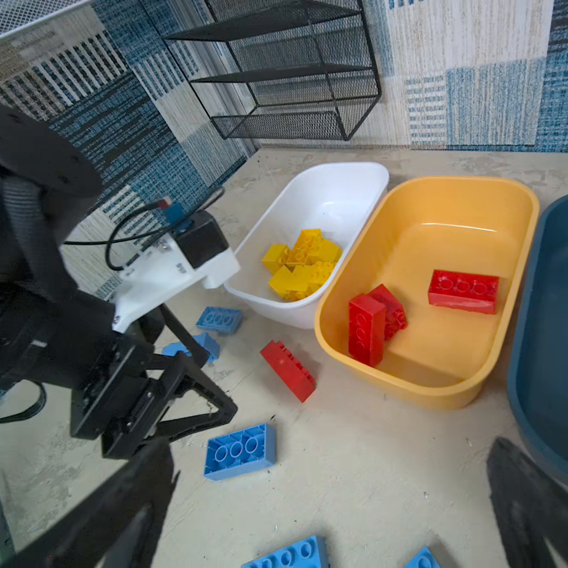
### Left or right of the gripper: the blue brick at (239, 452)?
Left

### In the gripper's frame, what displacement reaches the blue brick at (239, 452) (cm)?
8.7cm left, then 18.0cm down, then 13.9cm forward

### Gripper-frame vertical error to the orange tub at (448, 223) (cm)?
3.3cm down

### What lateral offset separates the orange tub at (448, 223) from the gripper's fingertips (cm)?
14.8cm right

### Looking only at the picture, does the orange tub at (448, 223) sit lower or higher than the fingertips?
Higher

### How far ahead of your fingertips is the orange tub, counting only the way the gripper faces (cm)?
Roughly 33.9cm

